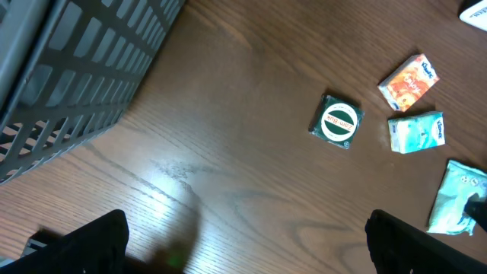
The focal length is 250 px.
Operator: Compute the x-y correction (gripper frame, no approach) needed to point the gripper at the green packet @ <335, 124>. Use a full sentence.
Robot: The alignment correction needed for the green packet @ <335, 124> in the end effector's frame is 133mm to the right and 70mm down.
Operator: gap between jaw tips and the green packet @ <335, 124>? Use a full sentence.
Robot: The distance separating the green packet @ <335, 124> from the fingertips is 304mm.
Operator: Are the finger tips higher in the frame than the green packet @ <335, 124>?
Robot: No.
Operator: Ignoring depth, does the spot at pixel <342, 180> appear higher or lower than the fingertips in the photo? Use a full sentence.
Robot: In the photo, the spot at pixel <342, 180> appears higher than the fingertips.
